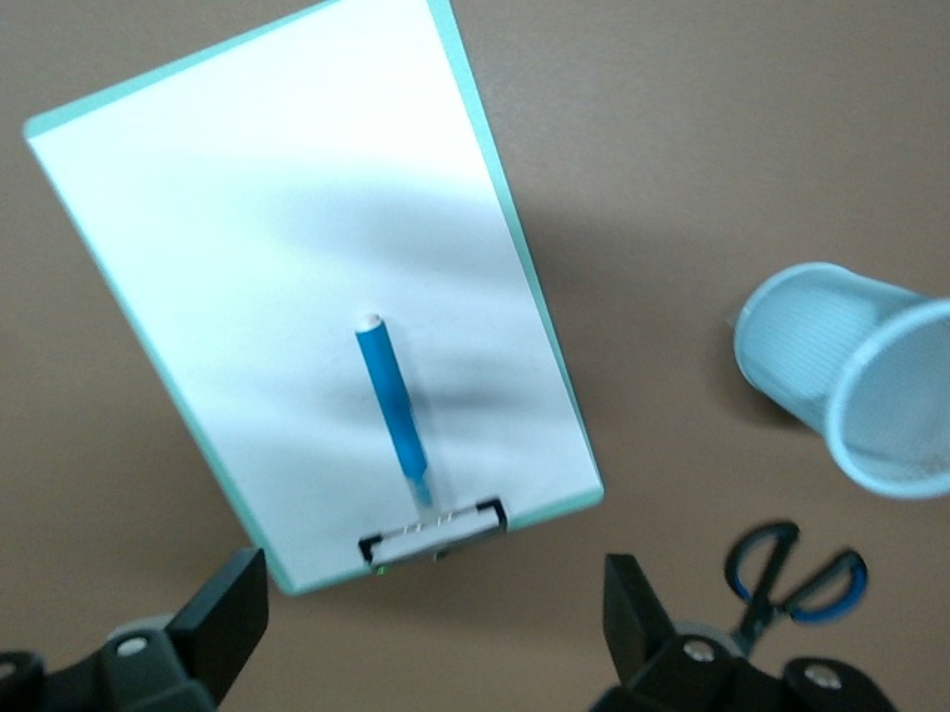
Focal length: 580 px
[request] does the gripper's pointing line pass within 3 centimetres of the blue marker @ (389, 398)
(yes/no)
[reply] no
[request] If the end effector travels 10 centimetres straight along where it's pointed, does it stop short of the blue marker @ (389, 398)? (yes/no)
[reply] yes
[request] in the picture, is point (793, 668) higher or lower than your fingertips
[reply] lower
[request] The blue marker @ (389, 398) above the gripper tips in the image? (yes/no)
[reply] yes
